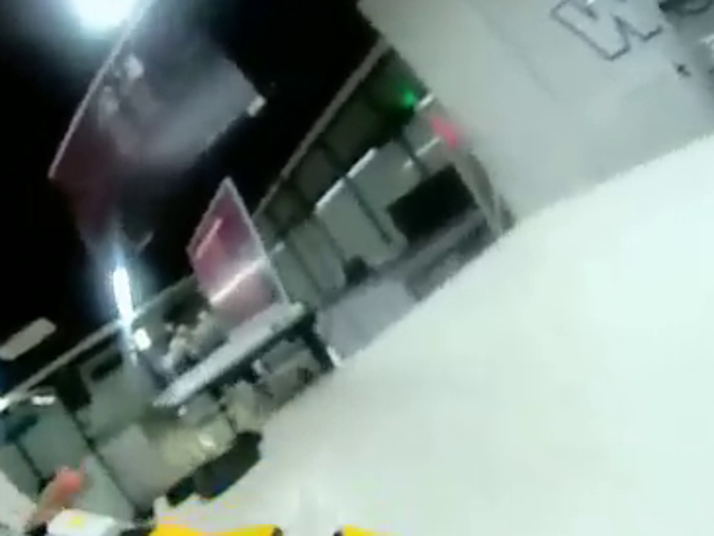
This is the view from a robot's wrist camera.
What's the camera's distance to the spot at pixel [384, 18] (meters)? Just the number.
2.758
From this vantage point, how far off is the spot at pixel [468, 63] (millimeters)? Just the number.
2535
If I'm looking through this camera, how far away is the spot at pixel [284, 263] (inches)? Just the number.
218.9
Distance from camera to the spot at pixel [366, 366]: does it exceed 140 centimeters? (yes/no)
No
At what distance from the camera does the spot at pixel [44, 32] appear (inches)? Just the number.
59.9
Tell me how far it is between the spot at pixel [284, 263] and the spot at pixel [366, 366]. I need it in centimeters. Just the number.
503.5
